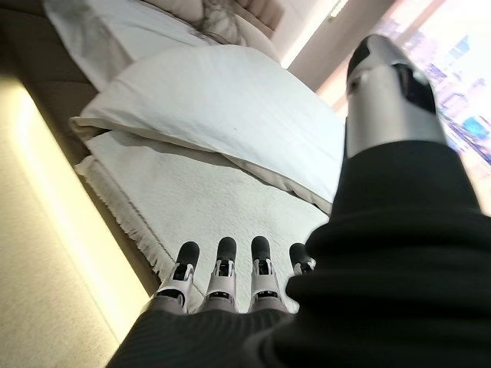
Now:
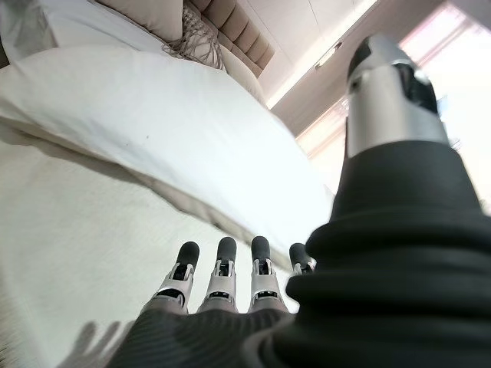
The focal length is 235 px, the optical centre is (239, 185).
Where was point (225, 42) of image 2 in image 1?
[238, 10]
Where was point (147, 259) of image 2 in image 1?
[253, 220]
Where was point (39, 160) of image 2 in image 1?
[155, 156]
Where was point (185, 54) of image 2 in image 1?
[207, 33]
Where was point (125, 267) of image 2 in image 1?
[240, 227]
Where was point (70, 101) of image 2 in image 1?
[173, 108]
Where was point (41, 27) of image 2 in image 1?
[103, 36]
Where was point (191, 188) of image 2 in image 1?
[271, 165]
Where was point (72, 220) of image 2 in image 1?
[194, 198]
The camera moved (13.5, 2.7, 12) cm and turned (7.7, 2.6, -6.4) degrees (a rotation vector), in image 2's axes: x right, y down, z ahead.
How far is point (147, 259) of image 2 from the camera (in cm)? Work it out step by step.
Match in image 1: (253, 220)
Lens distortion: small
Without the rotation = (253, 220) rotated by (-7.7, -2.6, 6.4) degrees = (237, 254)
Shift in x = 237 - 147 = 90 px
Pixels from centre = 237 - 239 = -2 px
Depth = (focal length * move right - pixels from centre * move ahead) / shift = (235 * 13.5 - (-2) * 12) / 90 = (3172.5 - (-24)) / 90 = 3196.5 / 90 = 35.5 cm
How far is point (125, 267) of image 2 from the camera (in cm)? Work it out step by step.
Match in image 1: (240, 227)
Lens distortion: small
Without the rotation = (240, 227) rotated by (-7.7, -2.6, 6.4) degrees = (223, 260)
Shift in x = 223 - 125 = 98 px
Pixels from centre = 223 - 239 = -16 px
Depth = (focal length * move right - pixels from centre * move ahead) / shift = (235 * 13.5 - (-16) * 12) / 98 = (3172.5 - (-192)) / 98 = 3364.5 / 98 = 34.3 cm
